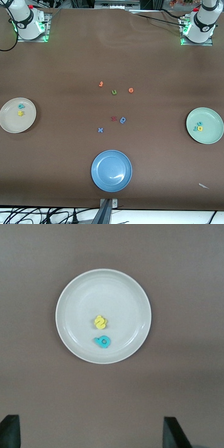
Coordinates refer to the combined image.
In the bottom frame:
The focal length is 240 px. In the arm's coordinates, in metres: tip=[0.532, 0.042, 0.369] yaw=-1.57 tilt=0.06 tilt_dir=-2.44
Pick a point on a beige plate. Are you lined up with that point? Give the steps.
Beige plate: at (72, 294)
Spot straight below the gripper: (96, 333)
Gap right in the image ≈ -0.050 m
Gap up in the image ≈ 0.084 m
Image right, in the arm's axes = (cos(yaw), sin(yaw)) = (cos(-1.57), sin(-1.57)) = (0.001, -1.000)
Image up, in the arm's axes = (-sin(yaw), cos(yaw)) = (1.000, 0.001)
Move = gap right * image right + gap up * image up = -0.050 * (0.001, -1.000) + 0.084 * (1.000, 0.001) = (0.084, 0.050) m
Target = tip + move = (0.532, 0.042) + (0.084, 0.050) = (0.616, 0.092) m
Distance to move = sqrt(0.084^2 + 0.050^2) = 0.098 m
Lined up (within 0.02 m)? 0.098 >= 0.02, so no
